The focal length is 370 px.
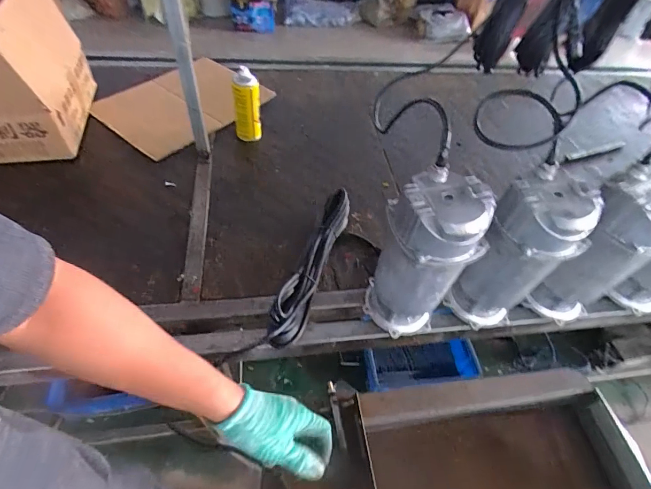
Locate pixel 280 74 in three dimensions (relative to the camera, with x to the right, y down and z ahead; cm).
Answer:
(-16.5, -62.8, 137.3)

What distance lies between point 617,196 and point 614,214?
0.095 ft

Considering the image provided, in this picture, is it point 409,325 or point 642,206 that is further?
point 409,325

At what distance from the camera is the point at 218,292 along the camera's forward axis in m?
0.713

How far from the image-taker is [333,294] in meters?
0.729

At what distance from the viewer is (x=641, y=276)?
69.7cm

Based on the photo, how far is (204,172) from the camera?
94.8 centimetres

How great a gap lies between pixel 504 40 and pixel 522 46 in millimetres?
34

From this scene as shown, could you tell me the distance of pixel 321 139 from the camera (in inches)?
43.27

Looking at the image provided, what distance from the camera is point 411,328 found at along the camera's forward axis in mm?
682

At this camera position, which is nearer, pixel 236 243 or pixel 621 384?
pixel 236 243

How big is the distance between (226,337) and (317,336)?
6.30 inches

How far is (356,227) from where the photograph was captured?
0.876m

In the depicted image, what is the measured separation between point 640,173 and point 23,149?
4.043ft

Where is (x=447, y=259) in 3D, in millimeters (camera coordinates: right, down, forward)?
(164, 20, 503)

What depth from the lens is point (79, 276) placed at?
1.273ft

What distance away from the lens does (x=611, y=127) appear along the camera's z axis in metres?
1.232

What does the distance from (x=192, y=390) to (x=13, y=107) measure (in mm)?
803

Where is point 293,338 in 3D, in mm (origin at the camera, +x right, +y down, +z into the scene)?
(-56, 167, 657)

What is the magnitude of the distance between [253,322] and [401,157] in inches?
27.49

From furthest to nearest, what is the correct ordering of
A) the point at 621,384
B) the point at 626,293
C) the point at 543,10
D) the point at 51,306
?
the point at 621,384
the point at 626,293
the point at 543,10
the point at 51,306

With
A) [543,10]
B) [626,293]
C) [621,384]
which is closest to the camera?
[543,10]

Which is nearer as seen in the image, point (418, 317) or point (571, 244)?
point (571, 244)
